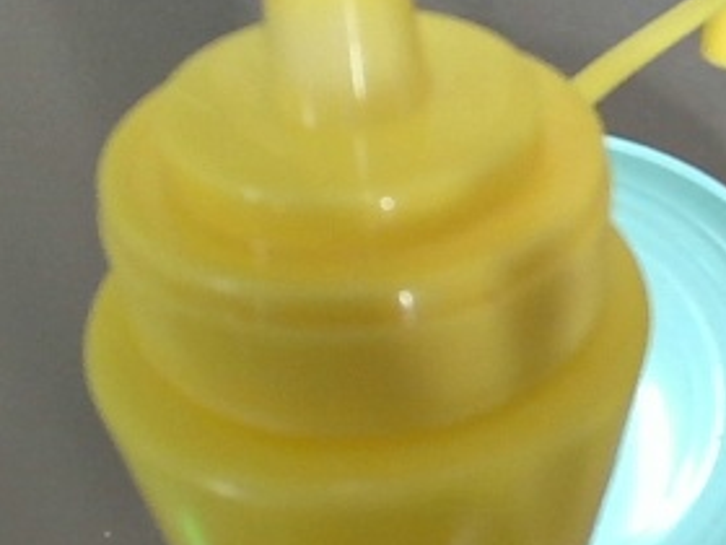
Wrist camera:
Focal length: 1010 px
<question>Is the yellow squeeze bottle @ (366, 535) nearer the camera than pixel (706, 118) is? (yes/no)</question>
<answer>yes</answer>
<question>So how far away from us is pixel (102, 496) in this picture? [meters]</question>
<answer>0.33 m.</answer>
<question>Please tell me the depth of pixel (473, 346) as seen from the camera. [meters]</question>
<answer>0.07 m, roughly.</answer>
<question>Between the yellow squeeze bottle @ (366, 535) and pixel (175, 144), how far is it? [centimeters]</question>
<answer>Estimated: 3 cm.</answer>
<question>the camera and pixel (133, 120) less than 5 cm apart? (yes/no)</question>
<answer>no</answer>
